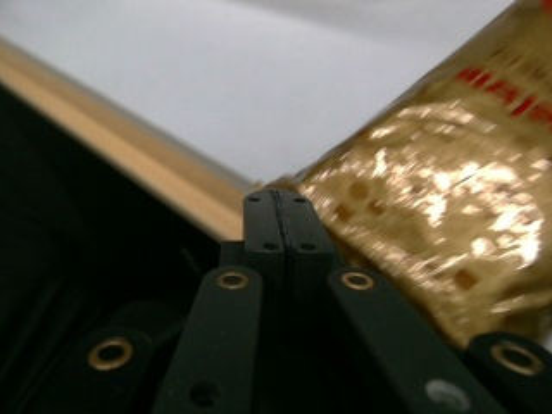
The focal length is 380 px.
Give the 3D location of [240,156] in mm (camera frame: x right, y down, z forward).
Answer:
(-17, -23, 171)

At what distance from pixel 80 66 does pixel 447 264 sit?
0.227 m

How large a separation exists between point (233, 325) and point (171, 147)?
0.151 metres

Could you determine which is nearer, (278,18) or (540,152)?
(540,152)

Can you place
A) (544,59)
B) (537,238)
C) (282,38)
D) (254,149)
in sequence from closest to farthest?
(537,238), (544,59), (254,149), (282,38)

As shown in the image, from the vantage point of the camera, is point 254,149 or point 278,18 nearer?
point 254,149

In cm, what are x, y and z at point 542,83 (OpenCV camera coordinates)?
(8.5, -4.0, 12.8)

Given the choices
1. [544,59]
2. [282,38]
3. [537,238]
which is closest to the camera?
[537,238]

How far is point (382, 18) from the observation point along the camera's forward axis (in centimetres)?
20.0

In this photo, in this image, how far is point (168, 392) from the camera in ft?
0.154

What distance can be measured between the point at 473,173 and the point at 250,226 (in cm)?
5.7

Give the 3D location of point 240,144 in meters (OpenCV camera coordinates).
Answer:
(-0.017, -0.029, 0.174)

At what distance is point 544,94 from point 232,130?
11.8 cm

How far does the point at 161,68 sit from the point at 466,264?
183 millimetres

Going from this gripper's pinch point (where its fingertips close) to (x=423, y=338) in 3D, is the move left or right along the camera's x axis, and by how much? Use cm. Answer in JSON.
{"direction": "right", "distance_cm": 2.4}

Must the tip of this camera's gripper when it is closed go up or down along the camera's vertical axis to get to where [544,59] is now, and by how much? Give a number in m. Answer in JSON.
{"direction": "up", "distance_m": 0.055}

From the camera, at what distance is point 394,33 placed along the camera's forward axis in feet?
0.634

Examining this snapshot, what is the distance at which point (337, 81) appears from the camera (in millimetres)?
184

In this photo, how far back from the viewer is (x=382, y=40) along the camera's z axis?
19.2 cm

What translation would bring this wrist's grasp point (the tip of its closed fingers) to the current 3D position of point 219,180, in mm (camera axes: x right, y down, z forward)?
(-26, -20, 69)

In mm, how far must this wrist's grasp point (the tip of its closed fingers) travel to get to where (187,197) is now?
89

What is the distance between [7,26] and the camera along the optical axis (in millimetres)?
253

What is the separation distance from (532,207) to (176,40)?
0.646 ft

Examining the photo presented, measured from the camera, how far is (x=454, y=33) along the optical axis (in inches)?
7.38

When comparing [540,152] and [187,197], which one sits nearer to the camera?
[540,152]

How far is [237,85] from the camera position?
0.630 ft

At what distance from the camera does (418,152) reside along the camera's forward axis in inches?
4.04
